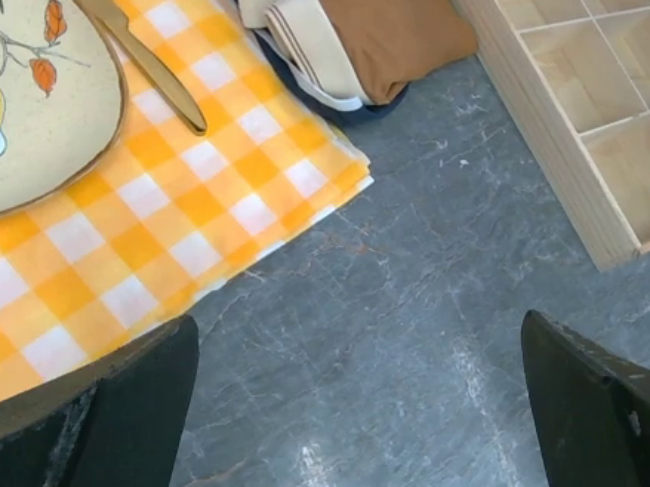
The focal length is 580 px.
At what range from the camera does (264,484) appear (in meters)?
0.352

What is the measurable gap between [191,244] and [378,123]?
19.1 cm

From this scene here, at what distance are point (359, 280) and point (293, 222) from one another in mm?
63

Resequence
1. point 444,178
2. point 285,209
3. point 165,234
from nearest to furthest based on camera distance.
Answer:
1. point 165,234
2. point 285,209
3. point 444,178

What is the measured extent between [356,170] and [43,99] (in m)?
0.214

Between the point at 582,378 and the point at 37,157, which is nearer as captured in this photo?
the point at 582,378

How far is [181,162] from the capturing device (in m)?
0.407

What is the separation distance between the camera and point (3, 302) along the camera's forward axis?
0.339m

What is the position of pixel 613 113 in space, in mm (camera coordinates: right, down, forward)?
(288, -130, 561)

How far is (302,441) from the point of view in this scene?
369mm

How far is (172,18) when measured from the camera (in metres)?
0.444

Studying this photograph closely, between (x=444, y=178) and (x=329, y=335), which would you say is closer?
(x=329, y=335)

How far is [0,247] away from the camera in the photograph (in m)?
0.350

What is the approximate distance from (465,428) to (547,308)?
0.429ft

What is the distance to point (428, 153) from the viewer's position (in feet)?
1.600

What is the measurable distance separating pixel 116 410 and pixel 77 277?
276mm

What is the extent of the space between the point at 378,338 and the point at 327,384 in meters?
0.051

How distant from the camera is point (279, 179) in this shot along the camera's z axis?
1.383ft

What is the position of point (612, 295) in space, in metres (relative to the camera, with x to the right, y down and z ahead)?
(0.256, 0.046, 0.499)

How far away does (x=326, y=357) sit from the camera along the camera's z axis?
394mm

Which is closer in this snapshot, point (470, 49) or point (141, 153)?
point (141, 153)

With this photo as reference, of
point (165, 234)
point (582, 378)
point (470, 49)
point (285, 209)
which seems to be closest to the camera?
point (582, 378)

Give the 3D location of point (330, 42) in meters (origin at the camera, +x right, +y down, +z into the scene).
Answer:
(0.005, -0.145, 0.421)
